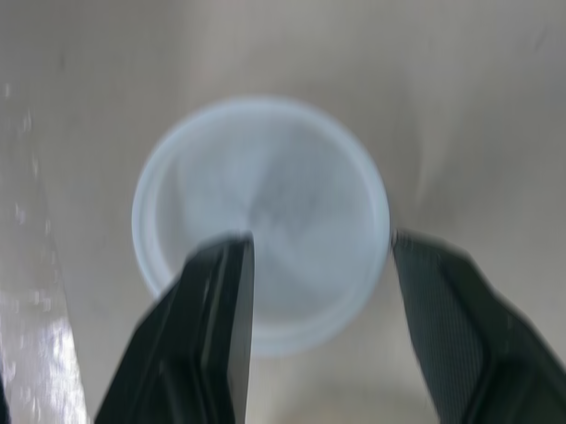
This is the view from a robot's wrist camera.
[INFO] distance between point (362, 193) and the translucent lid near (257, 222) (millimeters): 31
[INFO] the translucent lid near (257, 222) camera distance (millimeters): 108
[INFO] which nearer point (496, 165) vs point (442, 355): point (442, 355)
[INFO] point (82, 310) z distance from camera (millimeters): 115
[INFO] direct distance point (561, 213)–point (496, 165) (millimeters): 23
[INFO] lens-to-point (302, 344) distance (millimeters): 105
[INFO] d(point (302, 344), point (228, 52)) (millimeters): 85
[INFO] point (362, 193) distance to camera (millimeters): 101
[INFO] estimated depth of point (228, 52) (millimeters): 98
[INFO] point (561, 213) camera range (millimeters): 97
